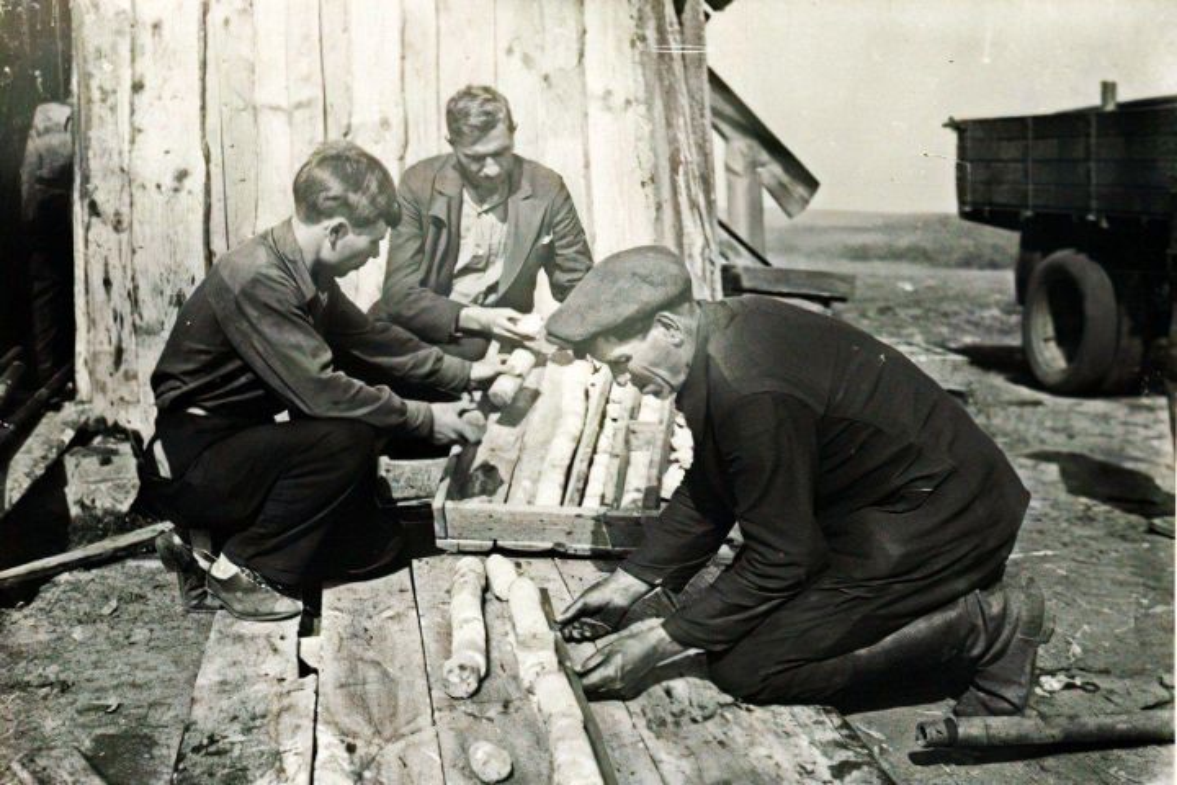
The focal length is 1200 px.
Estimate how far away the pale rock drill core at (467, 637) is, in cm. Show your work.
Edge pixels: (464, 556), (464, 698)
Actual size ≈ 37.5 cm
Size in pixels = 698 - 556 = 142 px
Depth = focal length * actual size / size in pixels = 1200 * 37.5 / 142 = 316.9 cm
